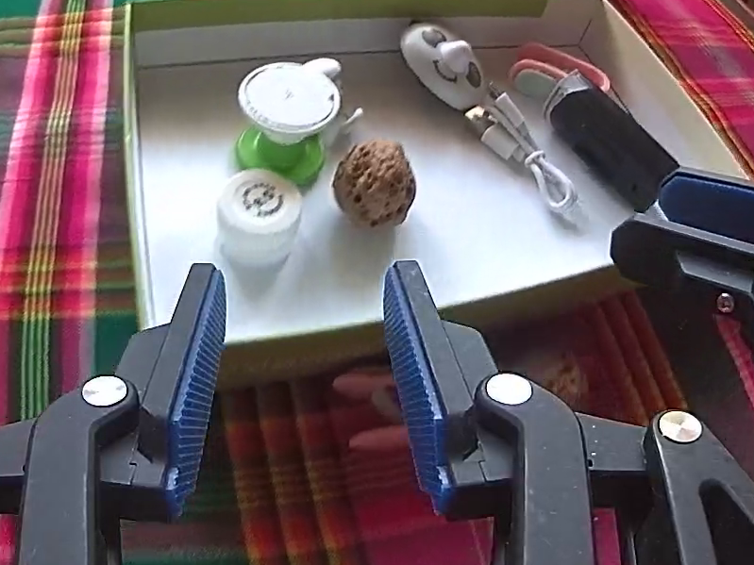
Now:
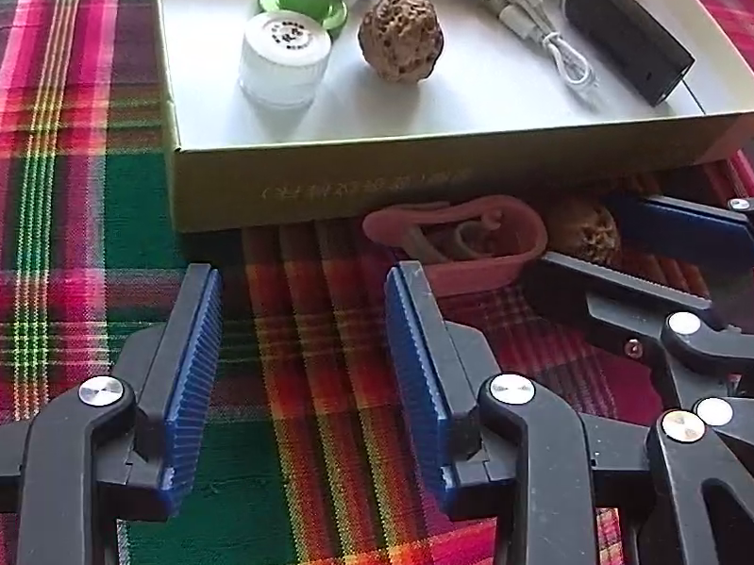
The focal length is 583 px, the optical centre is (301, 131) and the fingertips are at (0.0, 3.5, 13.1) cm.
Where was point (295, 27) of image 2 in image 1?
[267, 190]
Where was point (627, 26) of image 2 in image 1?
[612, 137]
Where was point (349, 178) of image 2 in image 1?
[312, 352]
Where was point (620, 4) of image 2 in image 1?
[604, 114]
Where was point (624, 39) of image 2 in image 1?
[609, 149]
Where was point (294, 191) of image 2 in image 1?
[262, 365]
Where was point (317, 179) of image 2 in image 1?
[281, 356]
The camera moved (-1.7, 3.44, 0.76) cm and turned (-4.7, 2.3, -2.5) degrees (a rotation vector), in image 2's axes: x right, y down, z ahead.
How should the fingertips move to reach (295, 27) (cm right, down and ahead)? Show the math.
In image 1: (267, 190)
Lens distortion: small
With the camera's turn undone = (267, 190) rotated by (4.7, -2.3, 2.5) degrees = (242, 140)
Disparity in y = 140 − 27 = 113 px
Pixels from centre = 140 − 131 = 9 px
Depth = (focal length × move down − pixels from centre × move ahead) / disparity = (583 × 3.44 − 9 × 0.76) / 113 = (2005.52 − 6.84) / 113 = 1998.68 / 113 = 17.7 cm
Right of the camera = (x − centre x) × depth / focal length = (295 − 301) × 17.7 / 583 = -0.2 cm
Down from the camera = (y − centre y) × depth / focal length = (27 − 131) × 17.7 / 583 = -3.2 cm
From the fingertips = (right, down, depth) − fingertips = (-0.2, -3.2, 17.7) − (0.0, 3.5, 13.1) = (-0.2, -6.7, 4.6) cm
Between the fingers? no
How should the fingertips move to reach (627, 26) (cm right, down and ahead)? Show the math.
In image 1: (612, 137)
Lens distortion: too large to triangulate
Depth by eye ≈ 21.4 cm
Right of the camera ≈ 13.6 cm
Down from the camera ≈ -4.4 cm
From the fingertips = (right, down, depth) − fingertips = (13.6, -4.4, 21.4) − (0.0, 3.5, 13.1) = (13.6, -7.9, 8.3) cm
Between the fingers? no
